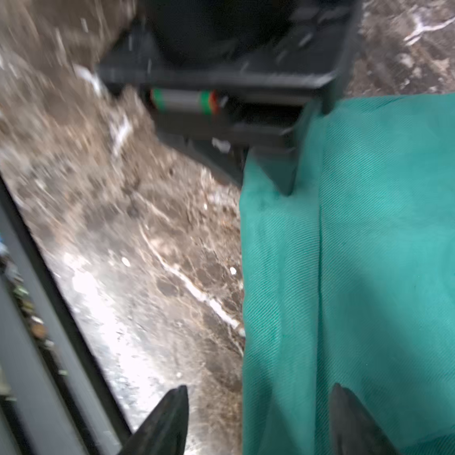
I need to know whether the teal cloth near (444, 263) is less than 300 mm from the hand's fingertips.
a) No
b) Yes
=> b
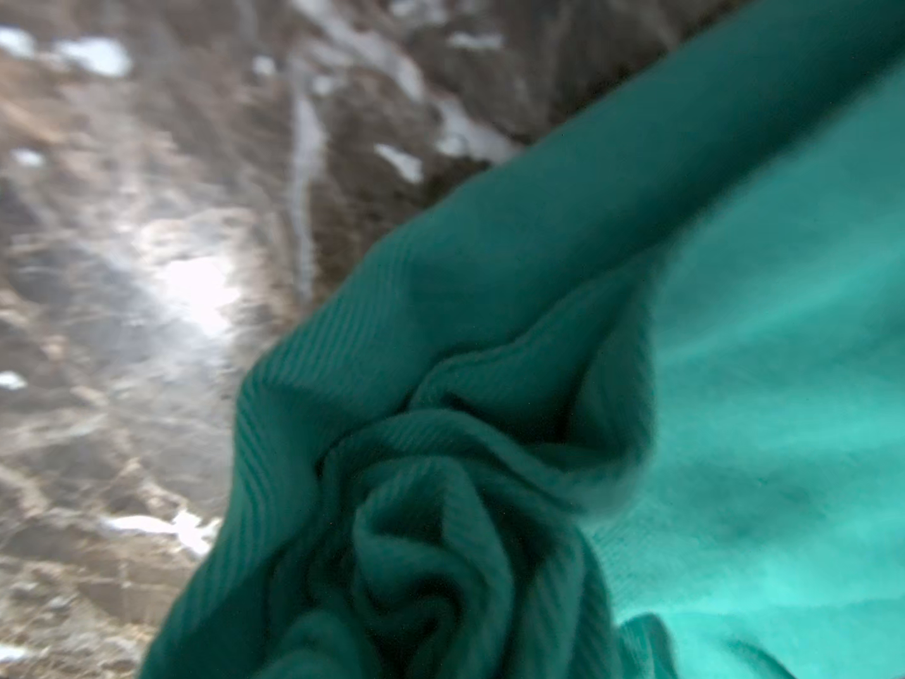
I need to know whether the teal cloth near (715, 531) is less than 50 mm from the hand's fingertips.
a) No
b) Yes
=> a
